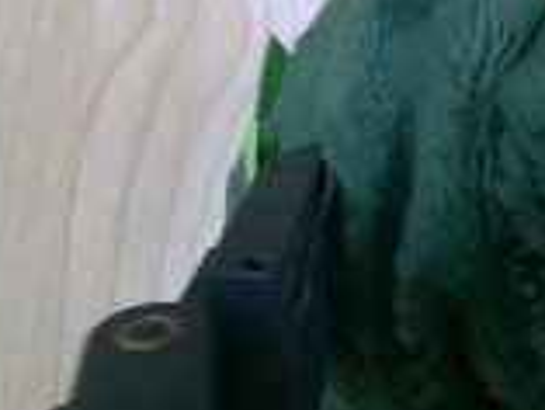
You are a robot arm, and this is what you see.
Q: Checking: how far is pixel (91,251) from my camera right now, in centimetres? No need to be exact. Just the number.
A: 19
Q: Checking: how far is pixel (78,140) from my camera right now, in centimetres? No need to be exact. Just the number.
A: 19
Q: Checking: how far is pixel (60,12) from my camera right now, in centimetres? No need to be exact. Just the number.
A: 19
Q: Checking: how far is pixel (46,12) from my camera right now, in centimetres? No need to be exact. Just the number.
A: 19
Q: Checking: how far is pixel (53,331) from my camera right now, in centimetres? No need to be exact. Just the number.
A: 20
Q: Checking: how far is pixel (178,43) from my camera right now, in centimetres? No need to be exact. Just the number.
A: 19
